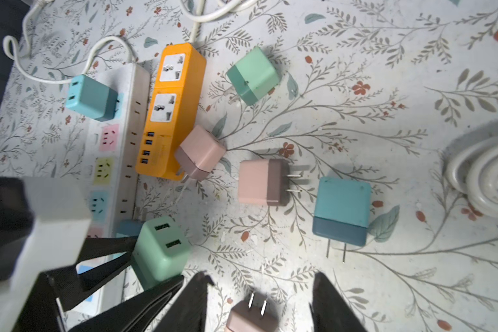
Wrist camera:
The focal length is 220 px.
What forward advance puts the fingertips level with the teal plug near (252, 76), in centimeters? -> The teal plug near (252, 76) is 18 centimeters ahead.
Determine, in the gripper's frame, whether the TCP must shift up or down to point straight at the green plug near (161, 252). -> In the tool frame, the vertical direction toward the green plug near (161, 252) is down.
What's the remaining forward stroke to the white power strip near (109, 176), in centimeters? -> The white power strip near (109, 176) is 18 centimeters ahead.
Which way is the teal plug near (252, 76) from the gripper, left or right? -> That's left.
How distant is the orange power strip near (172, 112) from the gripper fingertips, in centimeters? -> Estimated at 22 centimeters.
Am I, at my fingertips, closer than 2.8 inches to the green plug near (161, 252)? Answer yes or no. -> no
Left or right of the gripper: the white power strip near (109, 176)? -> Hmm, left.
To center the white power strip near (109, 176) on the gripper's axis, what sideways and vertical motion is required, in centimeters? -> The sideways and vertical offset from the gripper's axis to the white power strip near (109, 176) is 20 centimeters left and 6 centimeters down.
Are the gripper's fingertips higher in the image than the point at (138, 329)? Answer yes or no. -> Yes.
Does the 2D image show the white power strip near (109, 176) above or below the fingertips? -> In the 2D image, the white power strip near (109, 176) is above the fingertips.
